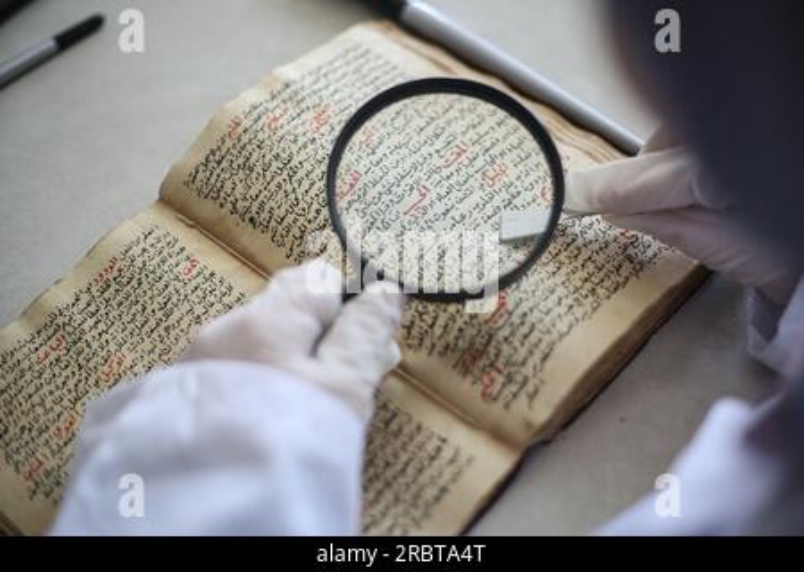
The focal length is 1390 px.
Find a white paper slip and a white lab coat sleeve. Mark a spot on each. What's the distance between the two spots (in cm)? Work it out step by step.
White paper slip: pixel (522, 224), depth ~ 62.5 cm
White lab coat sleeve: pixel (215, 458), depth ~ 54.5 cm
Offset in the image plane ~ 15.9 cm
Depth offset = 62.5 - 54.5 = 8.0 cm
Total distance = sqrt(offset in the image plane**2 + depth offset**2) = sqrt(15.9**2 + 8.0**2) = 17.8 cm
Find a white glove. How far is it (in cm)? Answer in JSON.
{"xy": [313, 333], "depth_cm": 57.9}
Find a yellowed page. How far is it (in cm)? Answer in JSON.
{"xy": [440, 340], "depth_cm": 60.9}
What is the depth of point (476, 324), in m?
0.61
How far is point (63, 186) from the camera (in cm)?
70.3
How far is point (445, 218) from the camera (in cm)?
63.9
